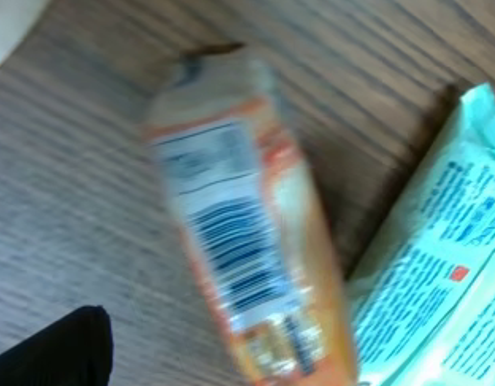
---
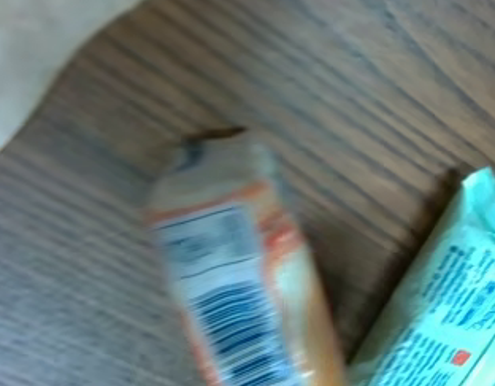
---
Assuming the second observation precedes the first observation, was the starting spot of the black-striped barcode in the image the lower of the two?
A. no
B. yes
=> B
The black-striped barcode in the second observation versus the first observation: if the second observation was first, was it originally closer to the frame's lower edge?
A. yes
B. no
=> A
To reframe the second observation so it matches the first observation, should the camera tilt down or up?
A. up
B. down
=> B
